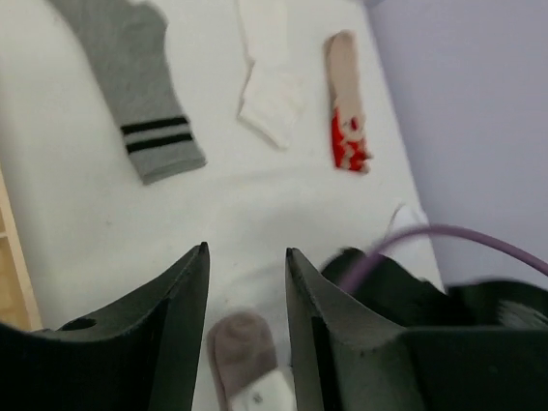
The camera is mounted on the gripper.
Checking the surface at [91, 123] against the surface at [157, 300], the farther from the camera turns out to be the surface at [91, 123].
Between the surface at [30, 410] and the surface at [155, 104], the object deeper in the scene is the surface at [155, 104].
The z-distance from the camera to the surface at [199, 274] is 123 millimetres.
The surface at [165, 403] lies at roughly 84 millimetres from the camera.
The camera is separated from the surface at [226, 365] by 390 millimetres.
